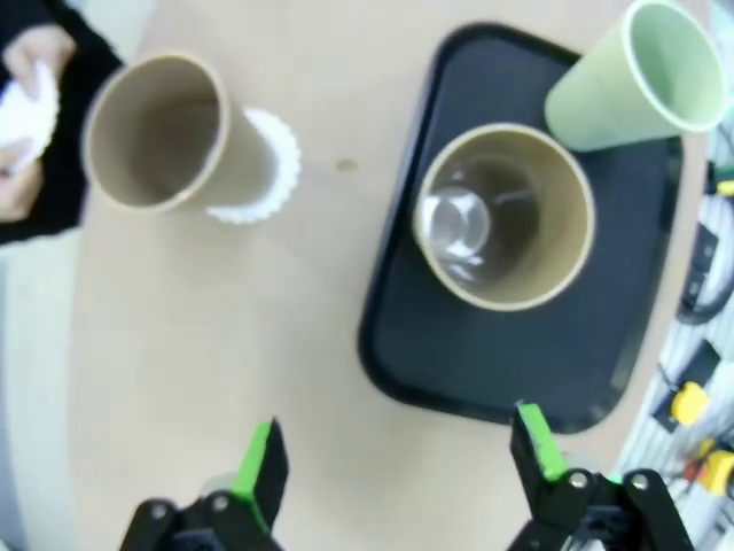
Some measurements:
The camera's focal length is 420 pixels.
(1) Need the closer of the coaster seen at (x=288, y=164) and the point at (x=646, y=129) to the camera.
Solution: The point at (x=646, y=129).
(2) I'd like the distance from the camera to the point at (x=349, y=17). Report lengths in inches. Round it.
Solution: 13 inches.
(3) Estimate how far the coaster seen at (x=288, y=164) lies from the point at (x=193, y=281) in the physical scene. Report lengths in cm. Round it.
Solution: 13 centimeters.
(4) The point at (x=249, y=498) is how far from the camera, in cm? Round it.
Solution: 9 centimeters.
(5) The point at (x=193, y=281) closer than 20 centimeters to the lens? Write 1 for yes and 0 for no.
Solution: 0
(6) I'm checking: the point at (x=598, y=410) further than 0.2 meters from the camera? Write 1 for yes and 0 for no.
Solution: 1
